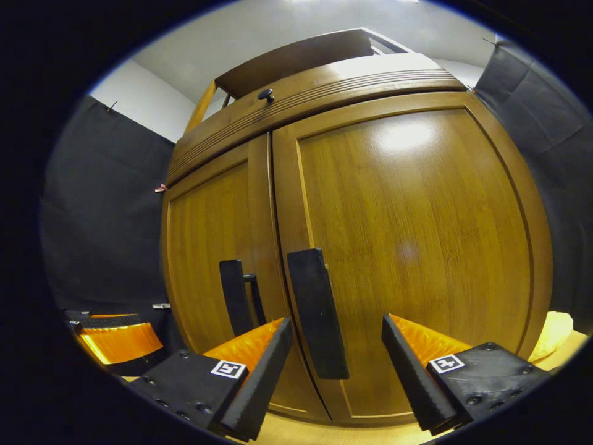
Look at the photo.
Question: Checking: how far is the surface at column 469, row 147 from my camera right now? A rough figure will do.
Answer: 0.12 metres

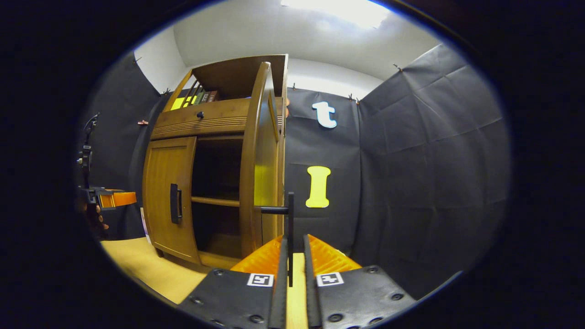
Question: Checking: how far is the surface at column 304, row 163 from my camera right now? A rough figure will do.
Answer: 1.03 metres

